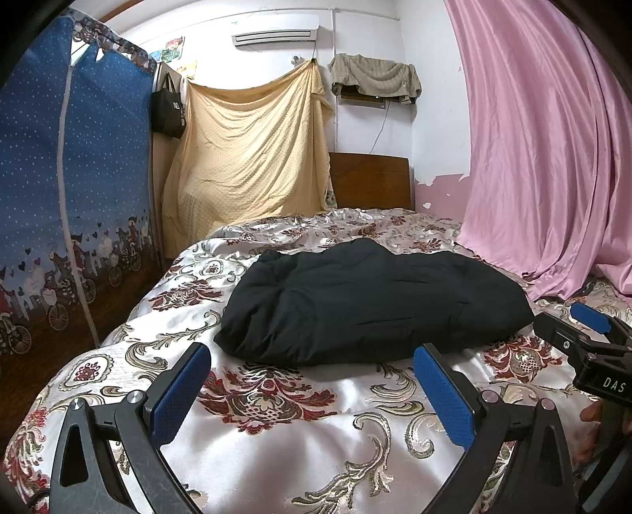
Give me the range from the camera to the point at [305, 464].
A) 6.7 centimeters B) 21.8 centimeters C) 12.1 centimeters D) 39.6 centimeters
C
Find the distance between the point at [266, 355] and the camera.
A) 59.1 centimeters B) 123.4 centimeters C) 28.3 centimeters
C
Please verify whether the lens is less than 400 centimeters from the point at [395, 183].
A) Yes B) No
A
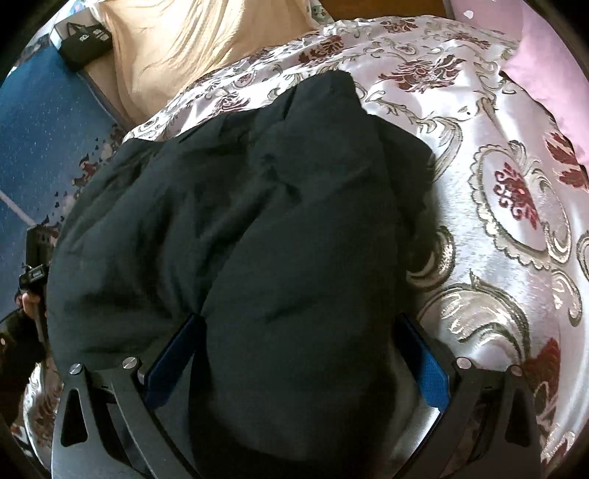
Give me the range from the camera to the point at [266, 343].
A) 4.5 centimeters B) 8.2 centimeters C) 27.9 centimeters D) 15.2 centimeters
B
Find the distance between the point at [204, 219] and the camera.
A) 11.6 centimeters B) 20.3 centimeters
A
Please verify whether the lens is less than 20 centimeters from the point at [388, 205].
A) No B) Yes
B
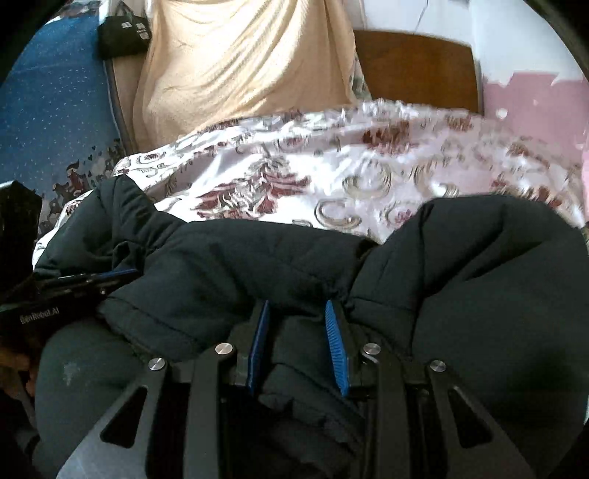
Give me the range from the camera to the point at [256, 283].
A) 7.4 centimeters B) 20.6 centimeters C) 4.5 centimeters D) 12.4 centimeters
D
Find the distance between the point at [130, 221] and the camera.
A) 24.2 centimeters B) 17.0 centimeters C) 34.4 centimeters
B
Please verify whether the lens is less than 8 centimeters from the point at [179, 287].
A) No B) Yes
A
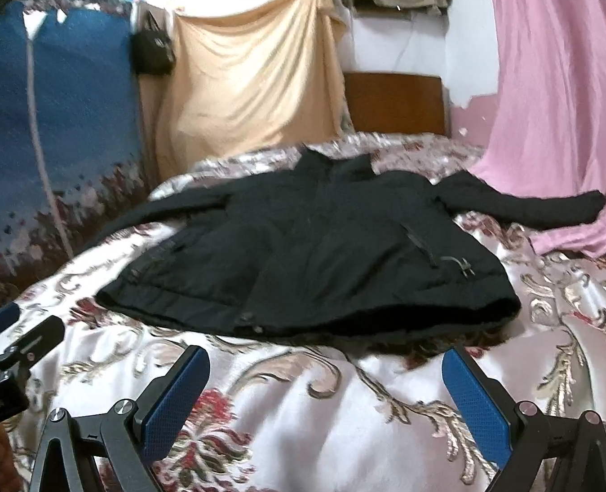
Give me the range from the camera to the point at [270, 230].
A) 44.6 centimeters B) 77.9 centimeters
A
Find the distance between the point at [232, 364] and the camera.
A) 8.1 centimeters B) 17.5 centimeters
B
Please verify whether the lens is less than 70 centimeters from the point at [431, 155].
A) Yes B) No
B
